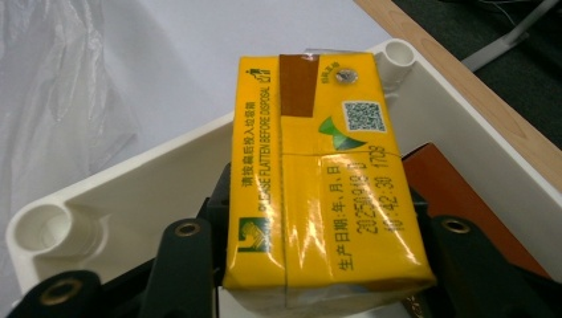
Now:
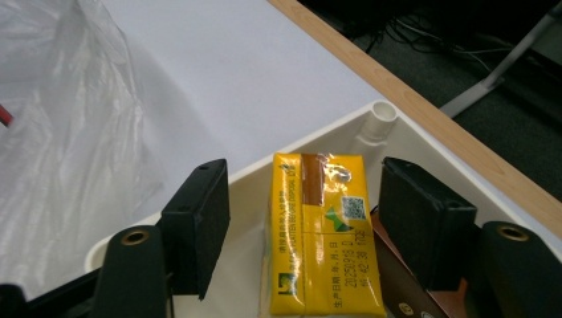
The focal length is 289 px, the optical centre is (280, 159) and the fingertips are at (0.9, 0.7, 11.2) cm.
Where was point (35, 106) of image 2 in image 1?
out of view
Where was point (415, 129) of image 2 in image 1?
[435, 77]
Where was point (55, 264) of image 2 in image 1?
out of view
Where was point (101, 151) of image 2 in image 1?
[40, 92]
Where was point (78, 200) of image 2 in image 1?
[9, 152]
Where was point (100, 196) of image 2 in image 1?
[40, 148]
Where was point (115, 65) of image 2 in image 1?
out of view
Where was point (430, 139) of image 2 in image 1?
[452, 91]
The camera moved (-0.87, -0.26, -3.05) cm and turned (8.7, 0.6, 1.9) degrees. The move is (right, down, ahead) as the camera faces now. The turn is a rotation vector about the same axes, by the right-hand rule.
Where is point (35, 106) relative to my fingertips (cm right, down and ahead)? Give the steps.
In image 1: out of view, so can't triangulate
Depth by eye ≈ 12.2 cm
Right of the camera ≈ -10.5 cm
Down from the camera ≈ -2.2 cm
From the fingertips = (right, down, depth) − fingertips = (-10.5, -2.2, 12.2) − (0.9, 0.7, 11.2) = (-11.4, -2.9, 1.0) cm
Between the fingers? no
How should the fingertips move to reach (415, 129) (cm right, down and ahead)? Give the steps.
In image 1: (435, 77)
Lens distortion: small
With the camera's turn undone = (435, 77) rotated by (-8.7, -0.6, -1.9) degrees = (424, 118)
Parallax in y = 118 − 129 = -11 px
Pixels from centre = 118 − 159 = -41 px
Depth = (focal length × move down − pixels from centre × move ahead) / parallax = (289 × (-0.26) − (-41) × (-3.05)) / (-11) = (-75.14 − 125.05) / (-11) = -200.19 / (-11) = 18.2 cm
Right of the camera = (x − centre x) × depth / focal length = (415 − 280) × 18.2 / 289 = 8.5 cm
Down from the camera = (y − centre y) × depth / focal length = (129 − 159) × 18.2 / 289 = -1.9 cm
From the fingertips = (right, down, depth) − fingertips = (8.5, -1.9, 18.2) − (0.9, 0.7, 11.2) = (7.6, -2.6, 7.0) cm
Between the fingers? no
